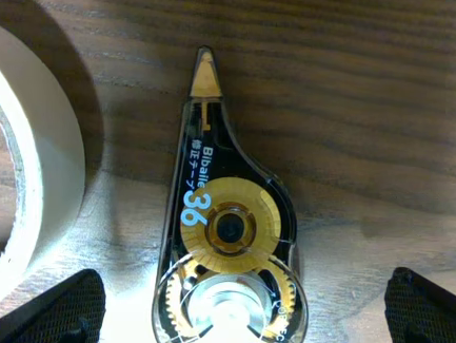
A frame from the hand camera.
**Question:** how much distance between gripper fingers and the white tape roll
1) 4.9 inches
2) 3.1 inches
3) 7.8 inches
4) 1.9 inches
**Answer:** 2)

